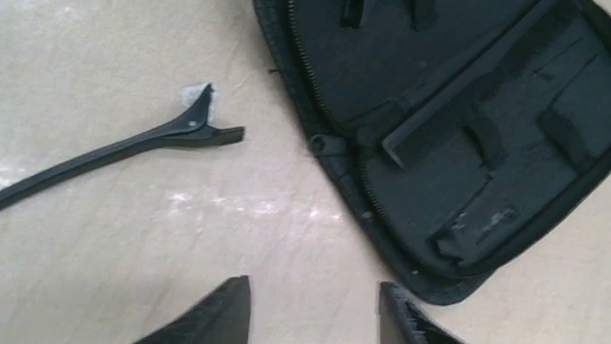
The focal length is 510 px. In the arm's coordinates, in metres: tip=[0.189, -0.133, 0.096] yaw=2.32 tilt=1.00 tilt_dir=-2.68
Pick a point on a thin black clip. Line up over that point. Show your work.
Thin black clip: pixel (187, 132)
Where the gripper would land: (240, 280)
Error right in the picture ≈ -0.028 m
Error up in the picture ≈ 0.061 m
Picture right, in the arm's axes = (cos(yaw), sin(yaw)) = (cos(2.32), sin(2.32)) = (-0.681, 0.732)
Picture up, in the arm's axes = (-sin(yaw), cos(yaw)) = (-0.732, -0.681)
Move = error right · picture right + error up · picture up = -0.028 · (-0.681, 0.732) + 0.061 · (-0.732, -0.681) = (-0.026, -0.062) m
Goal = tip + move = (0.189, -0.133) + (-0.026, -0.062) = (0.163, -0.195) m
Length of the move = √((-0.026)² + (-0.062)²) = 0.067 m
Lined up before the move (within 0.02 m)? 0.067 ≥ 0.02, so no
